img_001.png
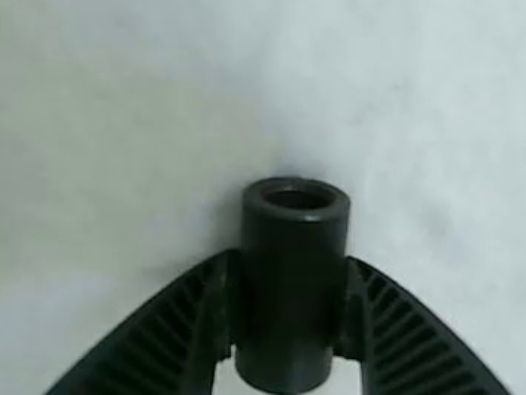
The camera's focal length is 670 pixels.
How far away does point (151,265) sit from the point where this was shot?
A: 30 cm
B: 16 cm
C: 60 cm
B: 16 cm
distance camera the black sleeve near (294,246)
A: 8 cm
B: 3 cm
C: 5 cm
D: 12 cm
D: 12 cm
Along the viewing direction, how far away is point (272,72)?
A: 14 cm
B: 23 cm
A: 14 cm
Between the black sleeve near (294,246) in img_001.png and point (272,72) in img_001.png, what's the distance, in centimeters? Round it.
4 cm.
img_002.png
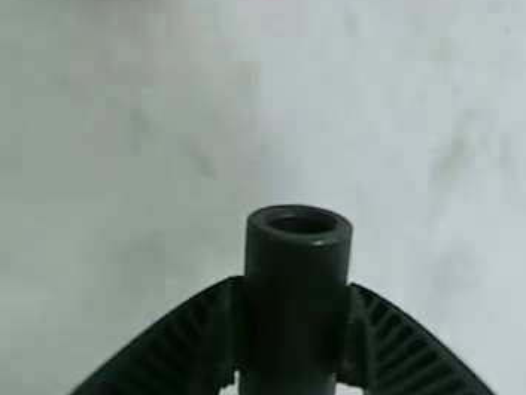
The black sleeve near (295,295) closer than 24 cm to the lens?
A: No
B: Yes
B: Yes
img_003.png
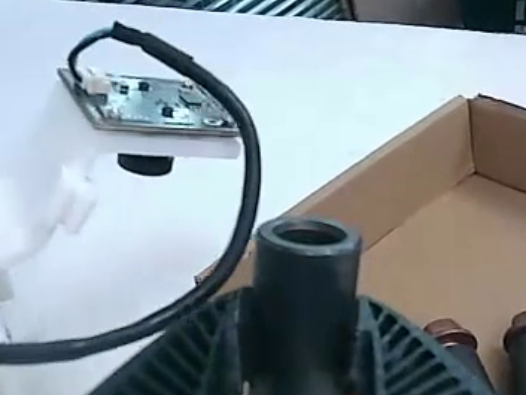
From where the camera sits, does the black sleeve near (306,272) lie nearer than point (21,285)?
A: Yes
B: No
A: Yes
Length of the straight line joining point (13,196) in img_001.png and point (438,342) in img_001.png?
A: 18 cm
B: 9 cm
B: 9 cm
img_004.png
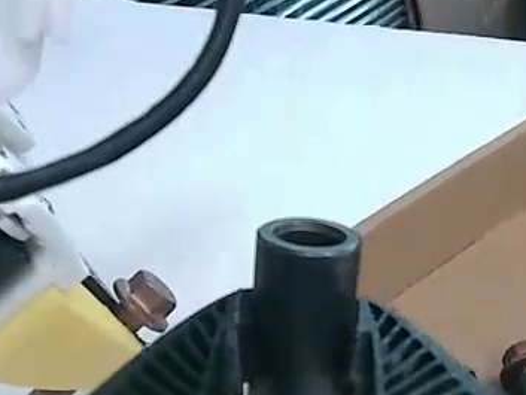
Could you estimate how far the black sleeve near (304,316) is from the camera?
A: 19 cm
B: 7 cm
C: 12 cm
C: 12 cm
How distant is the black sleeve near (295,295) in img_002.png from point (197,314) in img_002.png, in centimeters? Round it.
2 cm.
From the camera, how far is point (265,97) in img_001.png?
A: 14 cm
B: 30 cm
A: 14 cm
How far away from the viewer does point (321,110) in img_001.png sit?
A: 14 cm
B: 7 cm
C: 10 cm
A: 14 cm
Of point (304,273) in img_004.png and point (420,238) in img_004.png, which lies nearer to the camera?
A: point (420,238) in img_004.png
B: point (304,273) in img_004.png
B: point (304,273) in img_004.png
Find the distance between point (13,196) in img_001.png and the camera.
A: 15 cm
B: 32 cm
A: 15 cm
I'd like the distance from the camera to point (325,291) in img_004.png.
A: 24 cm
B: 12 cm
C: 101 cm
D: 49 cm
B: 12 cm
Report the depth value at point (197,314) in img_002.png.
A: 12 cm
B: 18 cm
A: 12 cm
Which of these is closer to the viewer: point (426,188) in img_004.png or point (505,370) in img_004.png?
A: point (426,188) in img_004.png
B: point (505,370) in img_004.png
B: point (505,370) in img_004.png
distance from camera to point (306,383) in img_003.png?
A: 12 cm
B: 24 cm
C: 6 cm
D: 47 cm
A: 12 cm
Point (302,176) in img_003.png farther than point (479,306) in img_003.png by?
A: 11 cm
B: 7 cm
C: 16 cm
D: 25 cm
A: 11 cm
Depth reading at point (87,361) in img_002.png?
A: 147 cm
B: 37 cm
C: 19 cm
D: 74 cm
C: 19 cm
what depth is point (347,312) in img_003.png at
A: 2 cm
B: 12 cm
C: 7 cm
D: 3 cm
B: 12 cm
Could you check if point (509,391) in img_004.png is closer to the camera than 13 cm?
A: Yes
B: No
B: No
